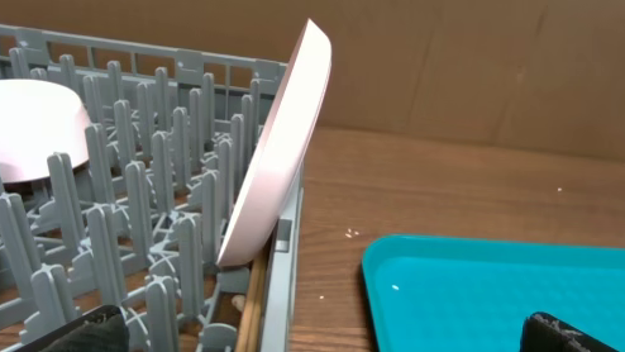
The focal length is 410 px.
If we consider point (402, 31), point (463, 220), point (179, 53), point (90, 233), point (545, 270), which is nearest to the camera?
point (90, 233)

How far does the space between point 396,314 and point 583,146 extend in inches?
20.36

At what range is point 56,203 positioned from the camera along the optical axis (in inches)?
11.74

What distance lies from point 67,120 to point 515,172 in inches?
21.10

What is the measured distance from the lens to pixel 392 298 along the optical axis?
328mm

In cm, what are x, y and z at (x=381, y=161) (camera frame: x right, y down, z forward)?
(9.2, -1.9, 54.5)

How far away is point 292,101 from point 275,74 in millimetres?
297

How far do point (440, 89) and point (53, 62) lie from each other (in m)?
0.511

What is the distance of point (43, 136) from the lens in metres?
0.322

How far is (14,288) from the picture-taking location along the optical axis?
0.293m

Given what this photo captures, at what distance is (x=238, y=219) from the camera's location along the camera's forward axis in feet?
0.782

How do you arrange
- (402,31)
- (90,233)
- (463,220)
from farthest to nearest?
(402,31)
(463,220)
(90,233)

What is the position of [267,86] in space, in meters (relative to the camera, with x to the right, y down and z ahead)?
(-0.053, -0.107, 0.499)

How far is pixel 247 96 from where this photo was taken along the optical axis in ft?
1.385

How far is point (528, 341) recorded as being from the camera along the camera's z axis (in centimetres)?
9.1

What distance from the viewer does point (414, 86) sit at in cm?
59.2

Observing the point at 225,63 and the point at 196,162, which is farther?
the point at 225,63

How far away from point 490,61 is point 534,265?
1.018 feet

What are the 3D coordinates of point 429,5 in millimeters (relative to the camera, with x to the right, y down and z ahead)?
(153, -221, 532)

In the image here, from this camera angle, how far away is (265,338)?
6.47 inches

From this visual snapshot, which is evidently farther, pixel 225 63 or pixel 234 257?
pixel 225 63

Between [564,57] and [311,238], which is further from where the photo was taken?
[564,57]

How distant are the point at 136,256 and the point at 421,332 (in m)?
0.223
